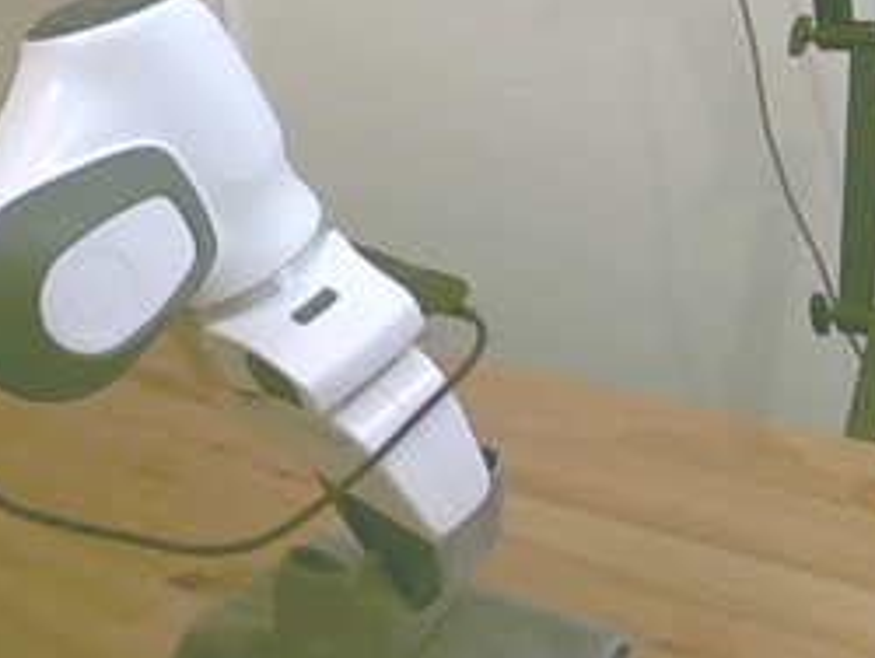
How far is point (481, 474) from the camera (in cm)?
57.7
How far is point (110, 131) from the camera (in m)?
0.536
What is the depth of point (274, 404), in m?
0.650
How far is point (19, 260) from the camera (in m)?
0.499
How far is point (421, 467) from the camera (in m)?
0.563
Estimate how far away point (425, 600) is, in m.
0.689
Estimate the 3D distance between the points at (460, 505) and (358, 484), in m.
0.058
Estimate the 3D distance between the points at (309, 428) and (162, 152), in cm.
16.5
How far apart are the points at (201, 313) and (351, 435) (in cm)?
8.3
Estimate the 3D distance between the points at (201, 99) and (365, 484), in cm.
18.8
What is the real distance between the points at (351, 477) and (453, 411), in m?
0.073
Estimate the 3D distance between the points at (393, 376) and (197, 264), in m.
0.096
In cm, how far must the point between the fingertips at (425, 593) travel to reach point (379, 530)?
6.6
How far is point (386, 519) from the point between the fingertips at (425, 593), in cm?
6.8
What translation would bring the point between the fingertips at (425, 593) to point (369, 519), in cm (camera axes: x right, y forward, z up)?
-3.0, -3.8, 4.8
